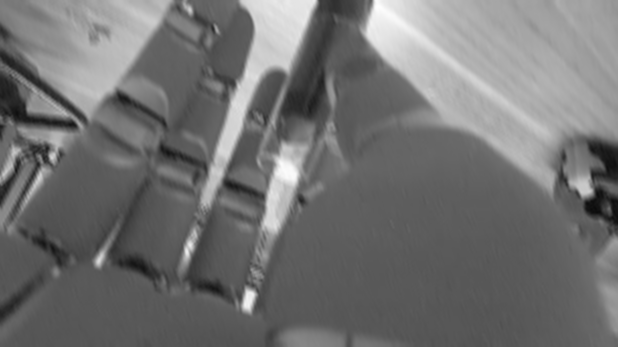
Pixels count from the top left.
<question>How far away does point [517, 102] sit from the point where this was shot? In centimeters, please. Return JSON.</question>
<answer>{"answer_cm": 22.2}</answer>
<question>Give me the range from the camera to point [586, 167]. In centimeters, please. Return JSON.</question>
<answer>{"answer_cm": 23.2}</answer>
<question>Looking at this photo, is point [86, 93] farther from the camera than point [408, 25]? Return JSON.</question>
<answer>{"answer": true}</answer>
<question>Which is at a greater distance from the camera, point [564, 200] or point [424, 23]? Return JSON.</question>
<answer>{"answer": "point [564, 200]"}</answer>
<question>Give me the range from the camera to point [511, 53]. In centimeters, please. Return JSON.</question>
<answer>{"answer_cm": 19.0}</answer>
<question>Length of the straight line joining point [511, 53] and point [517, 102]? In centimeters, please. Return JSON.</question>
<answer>{"answer_cm": 3.8}</answer>
